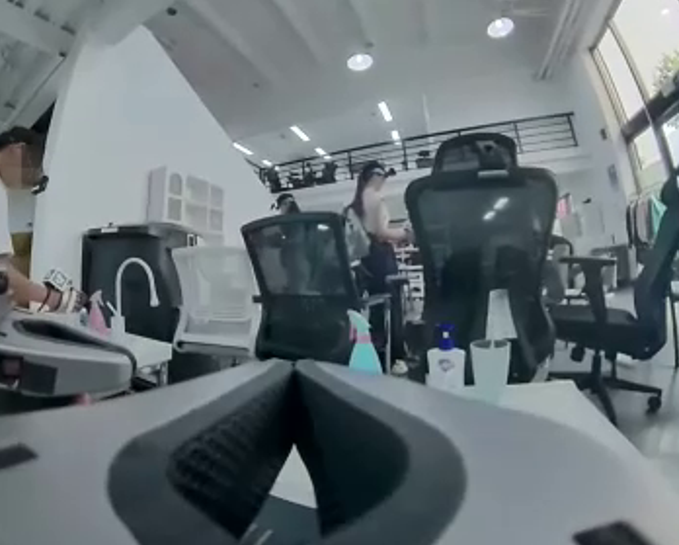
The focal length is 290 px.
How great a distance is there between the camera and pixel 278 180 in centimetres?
651.4

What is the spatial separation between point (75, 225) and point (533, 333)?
88.36 inches

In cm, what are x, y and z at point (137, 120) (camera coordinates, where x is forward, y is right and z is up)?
(227.1, -202.4, 148.5)

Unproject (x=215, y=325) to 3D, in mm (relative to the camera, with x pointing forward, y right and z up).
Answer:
(1423, -617, -283)

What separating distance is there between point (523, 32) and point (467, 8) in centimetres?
133.6

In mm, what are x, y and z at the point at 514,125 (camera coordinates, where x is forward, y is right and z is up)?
(4895, 3449, 2641)

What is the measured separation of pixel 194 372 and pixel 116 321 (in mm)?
640

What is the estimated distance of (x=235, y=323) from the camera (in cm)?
140.4

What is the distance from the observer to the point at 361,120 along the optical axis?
6.099 metres

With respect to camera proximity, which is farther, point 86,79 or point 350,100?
point 350,100

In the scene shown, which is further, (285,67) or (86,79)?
(285,67)

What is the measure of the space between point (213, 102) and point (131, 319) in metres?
5.841

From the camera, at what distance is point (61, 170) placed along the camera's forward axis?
3.835 feet

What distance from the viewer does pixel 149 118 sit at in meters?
2.432

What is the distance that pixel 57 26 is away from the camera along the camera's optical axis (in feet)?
3.557

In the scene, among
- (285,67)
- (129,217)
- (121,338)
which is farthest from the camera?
(285,67)

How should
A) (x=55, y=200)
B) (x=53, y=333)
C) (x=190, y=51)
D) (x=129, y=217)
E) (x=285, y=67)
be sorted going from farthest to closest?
(x=285, y=67)
(x=190, y=51)
(x=129, y=217)
(x=55, y=200)
(x=53, y=333)

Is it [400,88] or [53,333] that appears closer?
[53,333]

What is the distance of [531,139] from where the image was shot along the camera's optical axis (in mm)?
4820

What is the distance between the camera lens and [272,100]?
5.648 metres

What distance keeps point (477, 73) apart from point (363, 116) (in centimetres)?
257.1

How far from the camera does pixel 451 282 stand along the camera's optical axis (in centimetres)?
98.8

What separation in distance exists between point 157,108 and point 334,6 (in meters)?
3.520
